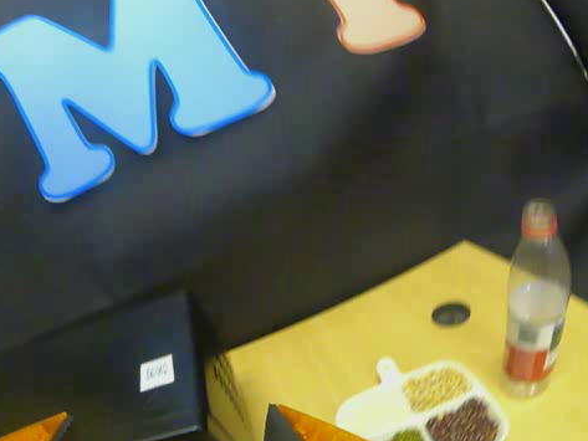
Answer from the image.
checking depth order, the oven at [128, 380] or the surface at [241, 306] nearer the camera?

The oven at [128, 380].

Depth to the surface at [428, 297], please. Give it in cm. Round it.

58 centimetres.

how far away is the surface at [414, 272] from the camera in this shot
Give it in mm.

653 millimetres.

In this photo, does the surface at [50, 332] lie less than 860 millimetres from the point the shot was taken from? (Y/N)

Y.

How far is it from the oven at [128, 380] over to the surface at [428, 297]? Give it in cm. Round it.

45 centimetres.

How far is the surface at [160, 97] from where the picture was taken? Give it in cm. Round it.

46 centimetres.

